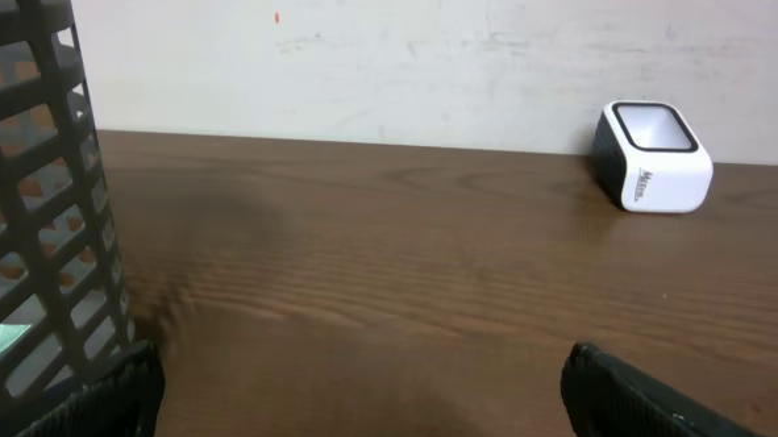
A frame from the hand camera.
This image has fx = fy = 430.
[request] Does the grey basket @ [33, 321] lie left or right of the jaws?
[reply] Left.
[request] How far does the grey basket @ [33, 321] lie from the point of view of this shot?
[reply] 17.8cm.
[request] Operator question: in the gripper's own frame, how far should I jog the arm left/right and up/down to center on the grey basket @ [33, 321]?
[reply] 13.7cm left, then 4.7cm down.
